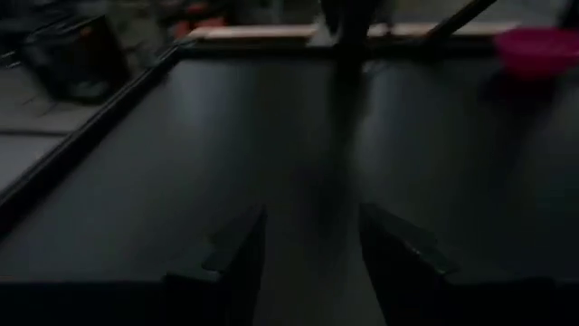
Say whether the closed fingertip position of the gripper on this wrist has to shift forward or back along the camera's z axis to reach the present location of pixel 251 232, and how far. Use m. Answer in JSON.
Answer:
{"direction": "back", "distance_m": 0.030}

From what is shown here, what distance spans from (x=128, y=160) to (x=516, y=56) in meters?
0.562

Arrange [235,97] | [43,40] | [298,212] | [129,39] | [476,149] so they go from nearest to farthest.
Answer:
[298,212], [476,149], [235,97], [43,40], [129,39]

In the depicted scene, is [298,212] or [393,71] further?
[393,71]

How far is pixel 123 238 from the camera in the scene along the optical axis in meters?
0.274

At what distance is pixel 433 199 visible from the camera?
0.286m

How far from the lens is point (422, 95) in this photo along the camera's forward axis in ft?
1.417

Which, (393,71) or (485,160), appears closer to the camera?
(485,160)

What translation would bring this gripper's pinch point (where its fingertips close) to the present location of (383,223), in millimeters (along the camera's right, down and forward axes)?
(17, -2, -24)

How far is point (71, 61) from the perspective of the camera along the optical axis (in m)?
1.819

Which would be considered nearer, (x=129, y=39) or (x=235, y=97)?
(x=235, y=97)

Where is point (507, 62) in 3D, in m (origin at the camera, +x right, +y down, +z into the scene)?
(0.335, -0.161, 0.451)

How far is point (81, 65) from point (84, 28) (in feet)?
0.736

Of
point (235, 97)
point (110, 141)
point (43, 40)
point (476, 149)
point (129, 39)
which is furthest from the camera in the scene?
point (129, 39)

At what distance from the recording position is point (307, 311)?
0.707 feet

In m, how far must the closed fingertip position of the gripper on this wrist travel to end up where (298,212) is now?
0.177

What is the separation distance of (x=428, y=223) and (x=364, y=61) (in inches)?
14.03

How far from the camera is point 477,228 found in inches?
10.18

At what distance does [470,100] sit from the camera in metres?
0.416

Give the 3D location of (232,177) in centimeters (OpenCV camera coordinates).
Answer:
(-6.6, 1.3, 32.8)

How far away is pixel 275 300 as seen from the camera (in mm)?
223

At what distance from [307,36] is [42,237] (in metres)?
0.531

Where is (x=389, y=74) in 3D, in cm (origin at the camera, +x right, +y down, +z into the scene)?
(16.2, -15.1, 48.4)

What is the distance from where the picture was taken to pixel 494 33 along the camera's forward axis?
0.534 m

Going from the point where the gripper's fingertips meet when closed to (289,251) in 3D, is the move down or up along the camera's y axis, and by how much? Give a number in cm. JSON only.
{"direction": "down", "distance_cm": 5.5}

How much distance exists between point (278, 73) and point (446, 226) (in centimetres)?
36.9

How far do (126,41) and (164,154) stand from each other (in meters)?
2.912
